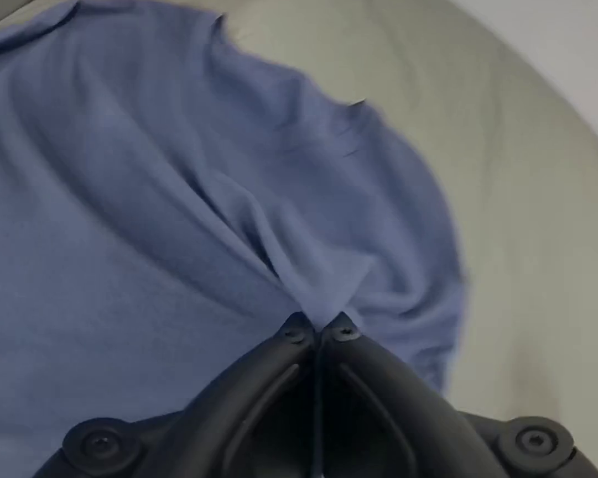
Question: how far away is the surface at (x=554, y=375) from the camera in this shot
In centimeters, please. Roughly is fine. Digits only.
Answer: 22

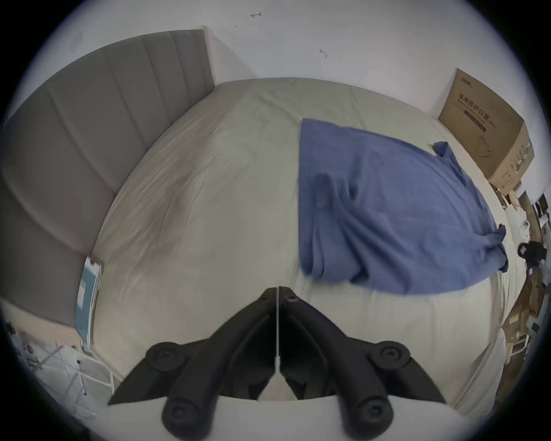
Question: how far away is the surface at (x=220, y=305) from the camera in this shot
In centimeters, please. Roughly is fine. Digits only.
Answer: 16

